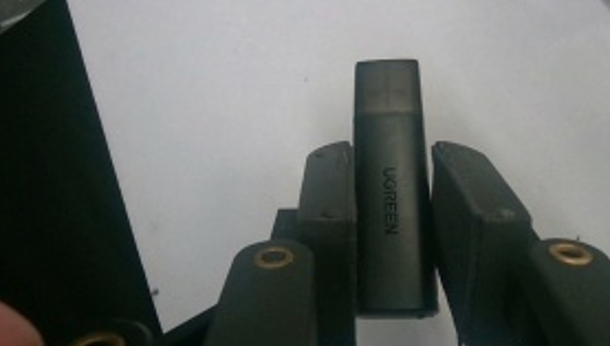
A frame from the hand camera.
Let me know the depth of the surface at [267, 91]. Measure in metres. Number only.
0.165

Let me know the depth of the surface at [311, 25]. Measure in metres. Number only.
0.174

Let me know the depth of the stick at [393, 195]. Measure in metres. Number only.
0.102

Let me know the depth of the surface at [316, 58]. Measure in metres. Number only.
0.167

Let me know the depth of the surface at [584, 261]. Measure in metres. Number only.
0.067

